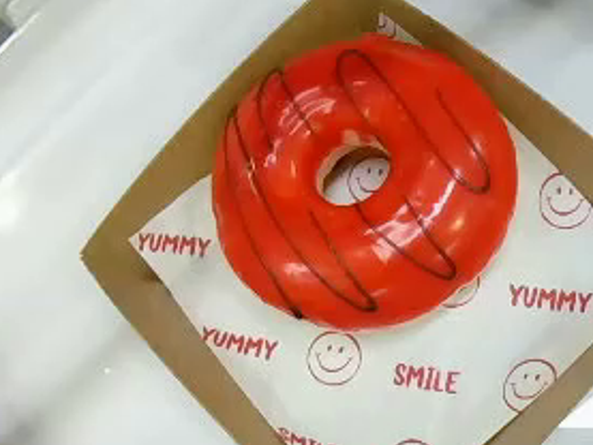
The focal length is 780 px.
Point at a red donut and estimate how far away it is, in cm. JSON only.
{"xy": [377, 262], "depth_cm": 21.6}
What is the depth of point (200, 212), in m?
0.244
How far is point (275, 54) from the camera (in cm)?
23.9
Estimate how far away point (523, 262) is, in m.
0.229
